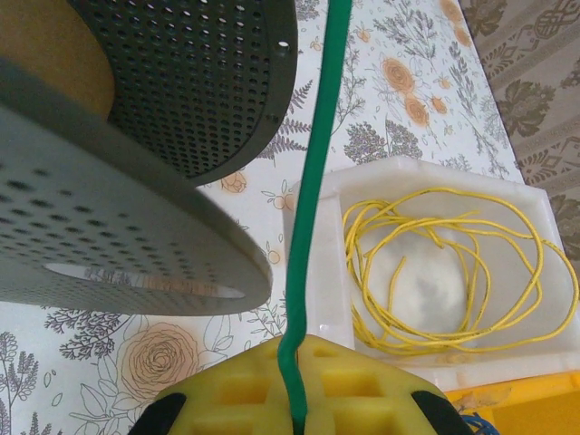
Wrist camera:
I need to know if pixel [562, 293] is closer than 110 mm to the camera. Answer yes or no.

No.

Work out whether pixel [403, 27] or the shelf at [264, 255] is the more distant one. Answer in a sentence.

I can't answer that: there isn't a shelf in the photo.

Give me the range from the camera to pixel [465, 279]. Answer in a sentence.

The distance from the camera to pixel [465, 279] is 297 mm.

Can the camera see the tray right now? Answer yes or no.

Yes.

